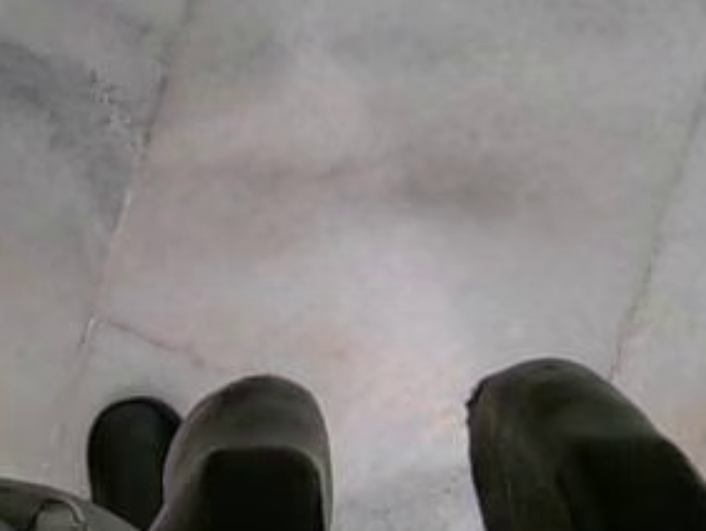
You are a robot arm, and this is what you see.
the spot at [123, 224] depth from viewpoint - 642 mm
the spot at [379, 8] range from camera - 664 mm
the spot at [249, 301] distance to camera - 644 mm
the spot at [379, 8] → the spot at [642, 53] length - 170 mm
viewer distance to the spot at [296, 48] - 658 mm
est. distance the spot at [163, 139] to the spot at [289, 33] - 105 mm
